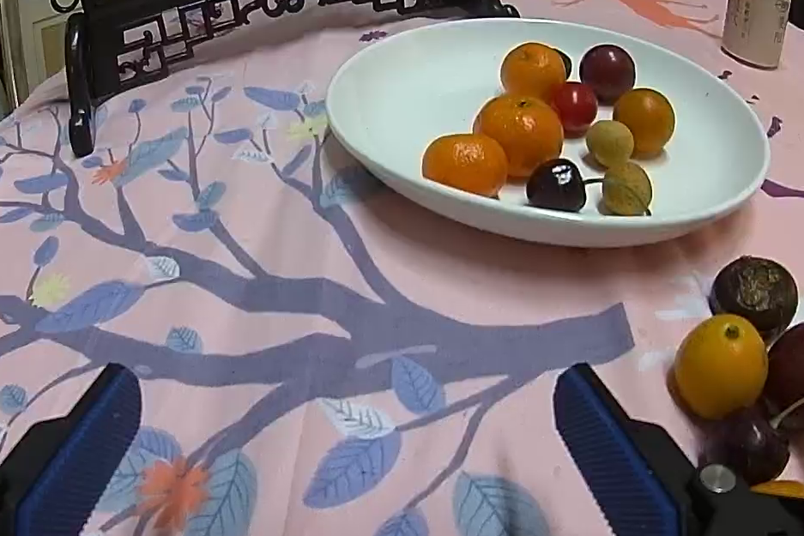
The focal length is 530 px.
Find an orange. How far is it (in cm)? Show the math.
Location: (471, 164)
Opposite edges: (425, 150), (507, 172)
Apparent size = sqrt((507 - 425)^2 + (172 - 150)^2) = 85 px
Physical size: about 3.7 cm
Depth = focal length * physical size / apparent size = 530 * 3.7 / 85 = 23.1 cm
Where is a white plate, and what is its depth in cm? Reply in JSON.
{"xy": [419, 86], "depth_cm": 33.9}
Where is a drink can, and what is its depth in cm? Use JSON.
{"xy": [762, 1], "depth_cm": 33.1}
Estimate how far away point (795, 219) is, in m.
0.212
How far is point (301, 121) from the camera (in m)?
0.337
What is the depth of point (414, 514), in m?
0.140
